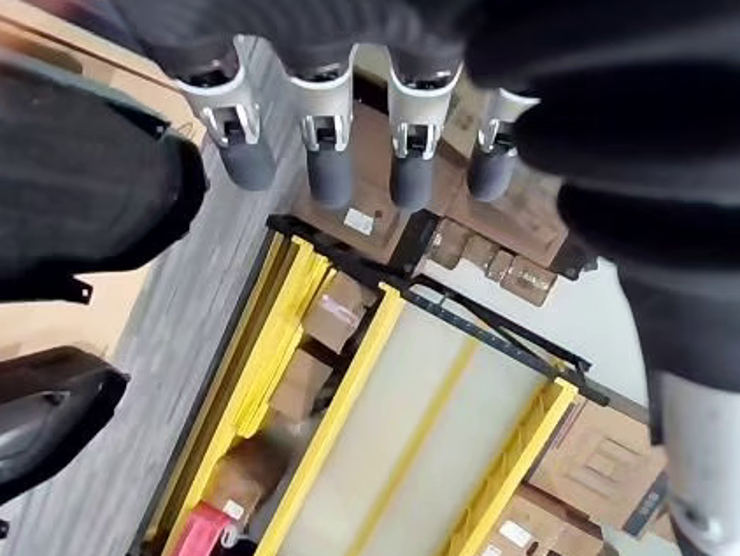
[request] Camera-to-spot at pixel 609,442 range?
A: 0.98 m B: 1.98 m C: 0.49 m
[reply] B
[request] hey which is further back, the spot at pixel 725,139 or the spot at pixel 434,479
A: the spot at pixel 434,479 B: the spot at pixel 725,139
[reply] A
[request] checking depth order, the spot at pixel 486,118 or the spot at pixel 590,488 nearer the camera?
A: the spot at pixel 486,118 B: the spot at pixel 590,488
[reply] A
